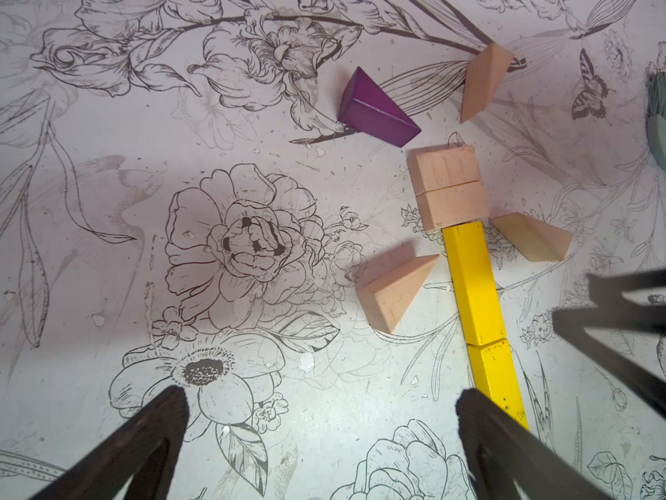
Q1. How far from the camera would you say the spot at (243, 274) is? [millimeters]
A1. The spot at (243, 274) sits about 186mm away.

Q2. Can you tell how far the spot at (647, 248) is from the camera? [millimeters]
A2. Around 335mm.

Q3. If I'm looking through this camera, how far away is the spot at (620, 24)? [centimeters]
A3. The spot at (620, 24) sits about 36.5cm away.

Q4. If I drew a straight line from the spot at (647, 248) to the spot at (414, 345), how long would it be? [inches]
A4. It comes to 12.8in.

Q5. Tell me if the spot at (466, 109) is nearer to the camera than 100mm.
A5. No

